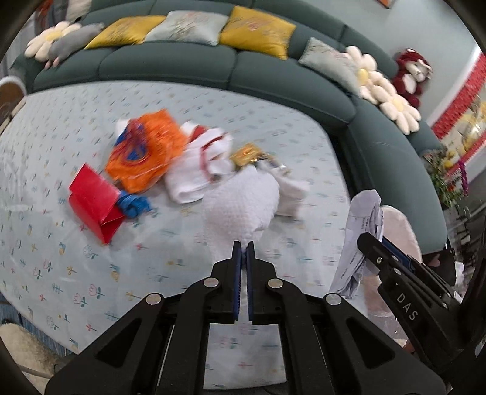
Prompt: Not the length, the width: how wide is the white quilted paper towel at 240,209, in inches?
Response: 2.1 inches.

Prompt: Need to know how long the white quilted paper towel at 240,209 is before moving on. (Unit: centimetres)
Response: 7.7 centimetres.

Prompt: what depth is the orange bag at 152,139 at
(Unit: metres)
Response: 0.204 metres.

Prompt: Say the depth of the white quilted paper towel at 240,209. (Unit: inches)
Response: 5.4 inches.

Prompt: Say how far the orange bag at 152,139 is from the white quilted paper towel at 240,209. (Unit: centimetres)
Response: 15.2 centimetres.

